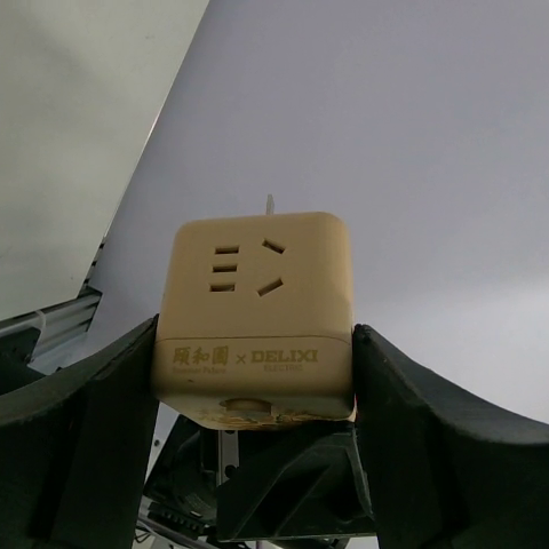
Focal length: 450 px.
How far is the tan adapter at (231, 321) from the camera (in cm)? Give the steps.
True size ≈ 5.5 cm
Edge pixels: (158, 322), (352, 320)
Size in pixels = √((352 − 158)² + (322 − 320)²) = 194 px
Distance from the camera = focal length × true size / size in pixels = 450 × 5.5 / 194 = 12.8 cm
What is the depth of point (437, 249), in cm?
70.0
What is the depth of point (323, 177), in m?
0.69
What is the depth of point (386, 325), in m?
0.71
